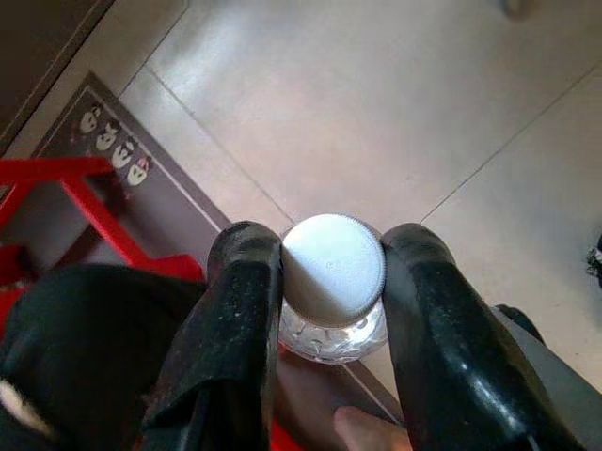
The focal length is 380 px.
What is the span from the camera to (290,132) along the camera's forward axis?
2.208 feet

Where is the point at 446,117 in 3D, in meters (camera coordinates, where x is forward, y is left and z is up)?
(0.618, -0.233, 0.173)

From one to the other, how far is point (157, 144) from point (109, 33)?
0.243m

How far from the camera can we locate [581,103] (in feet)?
1.901

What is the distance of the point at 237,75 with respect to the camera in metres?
0.692

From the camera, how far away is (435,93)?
619mm

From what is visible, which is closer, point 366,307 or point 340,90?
point 366,307

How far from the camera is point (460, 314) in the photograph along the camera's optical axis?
0.195ft

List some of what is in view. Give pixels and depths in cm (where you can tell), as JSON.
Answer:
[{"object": "white cap", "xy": [334, 267], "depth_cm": 8.9}, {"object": "red stool", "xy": [85, 202], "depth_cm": 65.7}, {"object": "clear bottle", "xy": [332, 324]}]

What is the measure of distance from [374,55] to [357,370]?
543 millimetres

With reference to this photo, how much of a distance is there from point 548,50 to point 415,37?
0.668ft

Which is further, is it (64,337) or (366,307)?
(64,337)

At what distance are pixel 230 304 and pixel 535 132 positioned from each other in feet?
2.202

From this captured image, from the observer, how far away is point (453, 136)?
61.7 centimetres

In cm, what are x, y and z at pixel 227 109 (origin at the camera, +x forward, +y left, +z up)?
(69.9, 14.1, 21.1)

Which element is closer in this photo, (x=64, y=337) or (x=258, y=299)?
(x=258, y=299)

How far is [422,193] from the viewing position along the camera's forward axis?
24.81 inches

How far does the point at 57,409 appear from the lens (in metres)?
0.257
